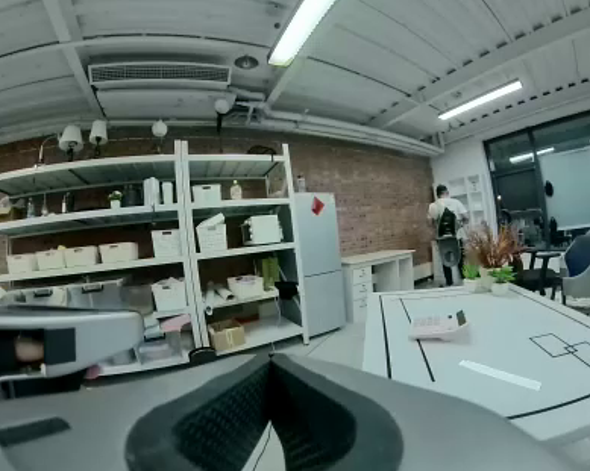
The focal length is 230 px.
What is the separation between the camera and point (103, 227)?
74.54 inches

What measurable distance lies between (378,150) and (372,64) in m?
1.701

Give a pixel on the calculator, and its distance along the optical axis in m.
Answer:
(440, 327), 0.479 m

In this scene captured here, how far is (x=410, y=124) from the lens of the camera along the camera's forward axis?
3727 millimetres

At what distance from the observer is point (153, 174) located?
196.9 cm

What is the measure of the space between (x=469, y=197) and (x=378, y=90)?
8.790 feet

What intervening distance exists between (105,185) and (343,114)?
10.890ft

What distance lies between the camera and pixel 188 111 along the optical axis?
217.4cm

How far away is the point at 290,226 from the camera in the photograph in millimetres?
2214

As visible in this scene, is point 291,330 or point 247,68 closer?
point 247,68

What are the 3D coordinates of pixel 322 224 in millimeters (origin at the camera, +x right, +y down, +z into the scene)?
(280, -110, 2332)

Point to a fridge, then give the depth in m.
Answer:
(319, 264), 2.300 m

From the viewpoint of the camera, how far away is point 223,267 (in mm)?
2415

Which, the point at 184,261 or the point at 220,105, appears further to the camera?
the point at 220,105

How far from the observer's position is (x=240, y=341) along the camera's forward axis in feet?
6.050

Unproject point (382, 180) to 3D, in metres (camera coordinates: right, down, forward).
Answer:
(1.477, -0.915, 3.705)

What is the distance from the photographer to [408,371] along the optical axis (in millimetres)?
360

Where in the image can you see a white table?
[578,388]

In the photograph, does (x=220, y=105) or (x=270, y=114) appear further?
(x=270, y=114)

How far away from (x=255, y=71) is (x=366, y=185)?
2261 millimetres
